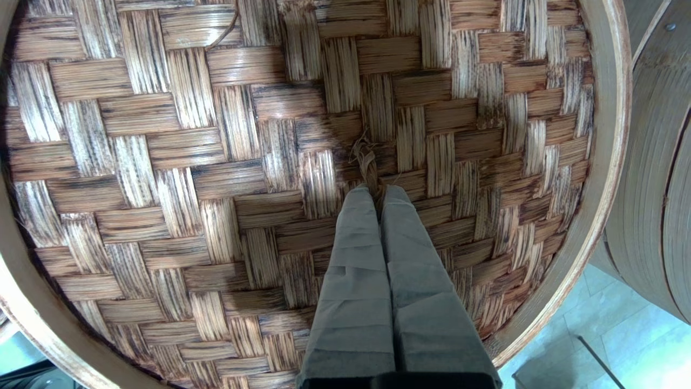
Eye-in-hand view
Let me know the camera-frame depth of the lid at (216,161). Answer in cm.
12.5 cm
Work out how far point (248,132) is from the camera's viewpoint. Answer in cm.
12.4 cm
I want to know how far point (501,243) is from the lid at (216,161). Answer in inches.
5.1 in
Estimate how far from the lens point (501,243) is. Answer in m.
0.163 m
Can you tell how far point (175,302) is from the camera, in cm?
13.9 cm
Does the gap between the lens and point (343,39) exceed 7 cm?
yep
